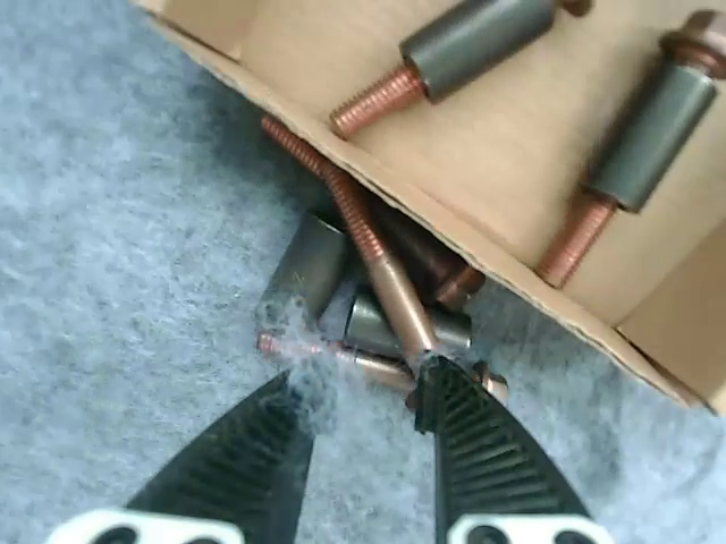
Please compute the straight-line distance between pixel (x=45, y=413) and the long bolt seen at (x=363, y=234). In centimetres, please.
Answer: The distance is about 12.0 cm.
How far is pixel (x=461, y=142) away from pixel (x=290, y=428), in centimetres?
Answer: Best guess: 8.9 cm.
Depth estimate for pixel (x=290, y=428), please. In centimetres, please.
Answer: It's 10.2 cm away.
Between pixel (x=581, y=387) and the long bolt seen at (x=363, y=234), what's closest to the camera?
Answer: The long bolt seen at (x=363, y=234) is nearer.
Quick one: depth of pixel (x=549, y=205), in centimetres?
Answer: It's about 14.6 cm away.
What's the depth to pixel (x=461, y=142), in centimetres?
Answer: Maybe 14.3 cm.
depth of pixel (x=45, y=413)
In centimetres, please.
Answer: About 16.3 cm.
